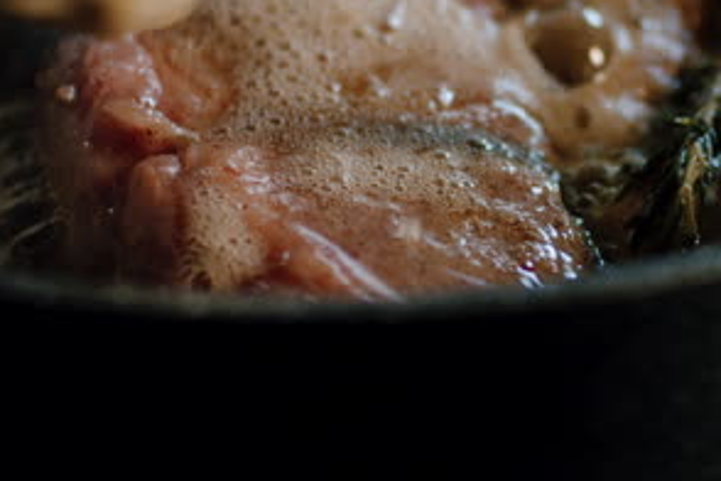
[request] What's the range from the camera to the piece of meat located at (310, 141)?
[reply] 40.4 cm.
